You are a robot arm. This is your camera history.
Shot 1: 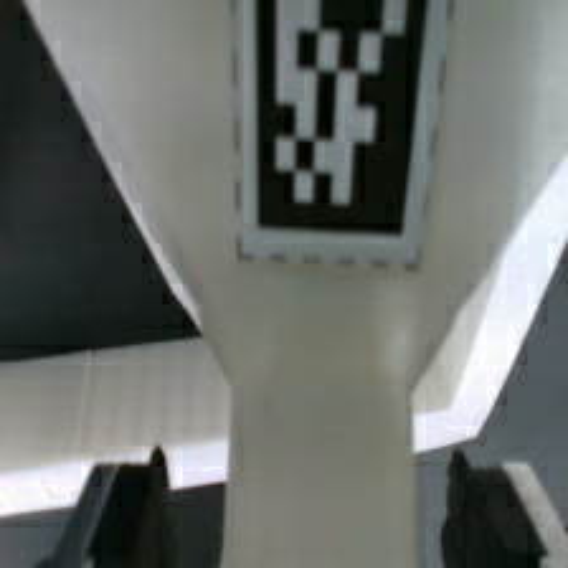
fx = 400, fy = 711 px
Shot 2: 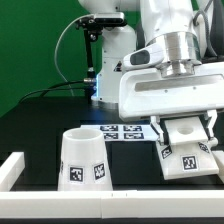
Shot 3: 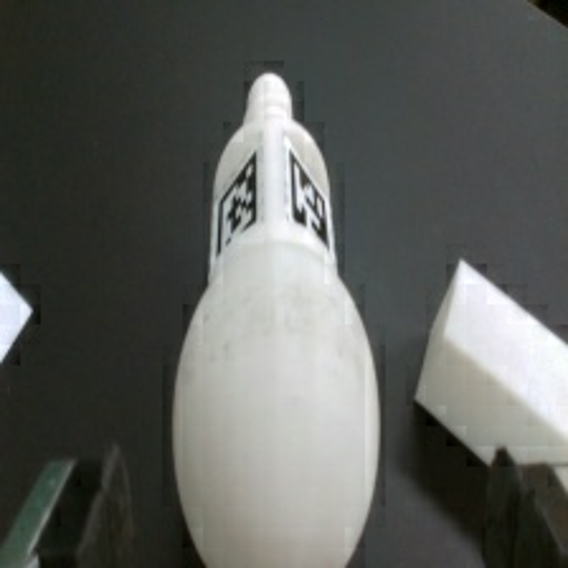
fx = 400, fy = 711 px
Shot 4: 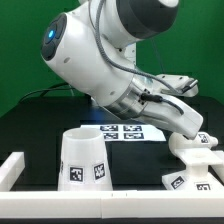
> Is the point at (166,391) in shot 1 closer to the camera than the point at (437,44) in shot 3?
Yes
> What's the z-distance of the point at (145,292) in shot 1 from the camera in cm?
16.3 cm
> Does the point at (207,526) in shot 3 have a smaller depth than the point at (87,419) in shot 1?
Yes
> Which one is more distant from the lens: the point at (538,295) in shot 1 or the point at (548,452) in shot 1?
The point at (548,452) in shot 1
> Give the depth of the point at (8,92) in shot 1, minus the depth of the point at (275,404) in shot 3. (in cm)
2.5 cm
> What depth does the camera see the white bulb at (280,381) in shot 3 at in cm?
9.5 cm
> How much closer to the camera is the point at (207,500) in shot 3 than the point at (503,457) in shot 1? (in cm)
16.6 cm
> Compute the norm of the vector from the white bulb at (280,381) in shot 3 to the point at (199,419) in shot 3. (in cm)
2.1 cm
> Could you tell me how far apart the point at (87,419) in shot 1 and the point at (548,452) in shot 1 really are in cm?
28.0 cm
